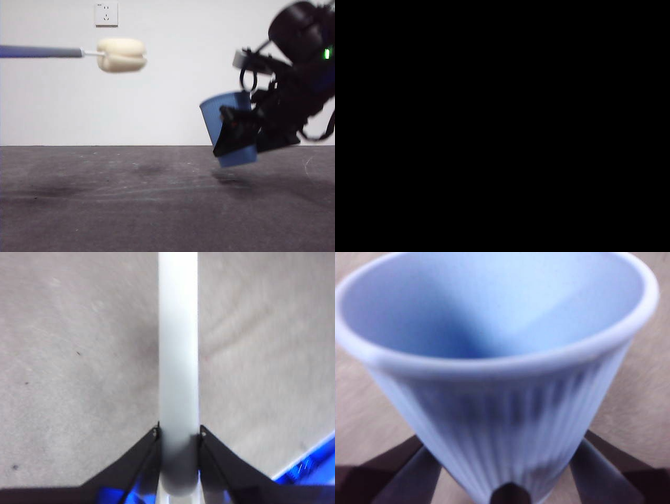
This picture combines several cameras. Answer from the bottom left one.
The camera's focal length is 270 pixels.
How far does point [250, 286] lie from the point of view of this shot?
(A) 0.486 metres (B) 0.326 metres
(B) 0.326 metres
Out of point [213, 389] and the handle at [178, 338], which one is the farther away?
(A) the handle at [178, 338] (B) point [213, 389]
(B) point [213, 389]
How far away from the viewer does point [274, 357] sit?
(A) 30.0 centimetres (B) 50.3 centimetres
(A) 30.0 centimetres
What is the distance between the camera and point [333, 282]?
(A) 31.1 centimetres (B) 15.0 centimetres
(A) 31.1 centimetres
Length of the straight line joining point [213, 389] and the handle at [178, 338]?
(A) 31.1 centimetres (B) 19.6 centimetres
(B) 19.6 centimetres
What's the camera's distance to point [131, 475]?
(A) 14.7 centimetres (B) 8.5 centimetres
(B) 8.5 centimetres
